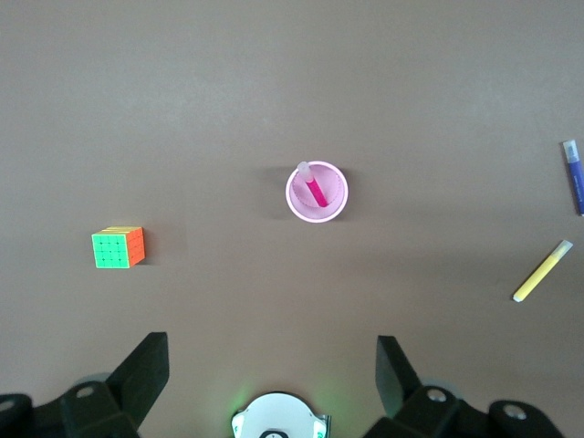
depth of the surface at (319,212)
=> 57.2 centimetres
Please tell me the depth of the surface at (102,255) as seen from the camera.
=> 59.3 centimetres
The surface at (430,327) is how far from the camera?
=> 65.1 centimetres
